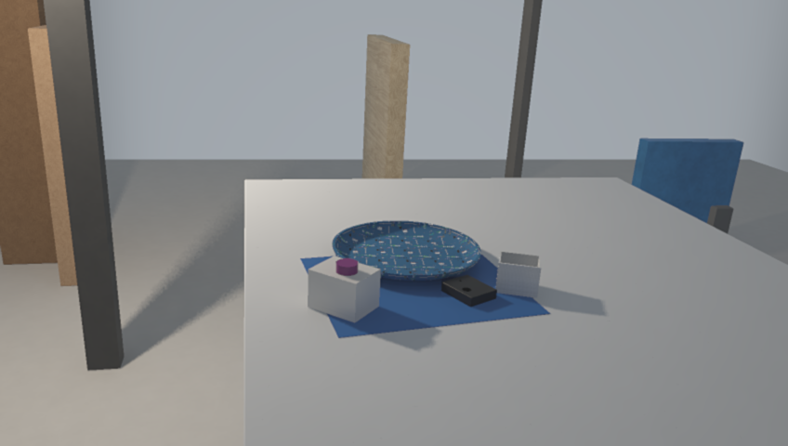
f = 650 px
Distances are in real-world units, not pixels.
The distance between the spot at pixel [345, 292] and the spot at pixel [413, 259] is 0.259 m.
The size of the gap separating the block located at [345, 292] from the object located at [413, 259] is 0.060 m.
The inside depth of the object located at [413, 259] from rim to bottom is 0.021 m.
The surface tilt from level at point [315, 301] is 90°.
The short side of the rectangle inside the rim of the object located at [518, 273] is 0.050 m.
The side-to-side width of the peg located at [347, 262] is 0.033 m.
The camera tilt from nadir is 71°.
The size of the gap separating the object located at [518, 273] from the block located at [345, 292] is 0.204 m.
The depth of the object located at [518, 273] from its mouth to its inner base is 0.051 m.
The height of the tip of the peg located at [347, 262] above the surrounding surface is 0.014 m.
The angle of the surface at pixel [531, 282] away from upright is 0°.
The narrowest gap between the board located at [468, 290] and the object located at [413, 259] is 0.008 m.
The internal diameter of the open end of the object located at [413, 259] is 0.262 m.
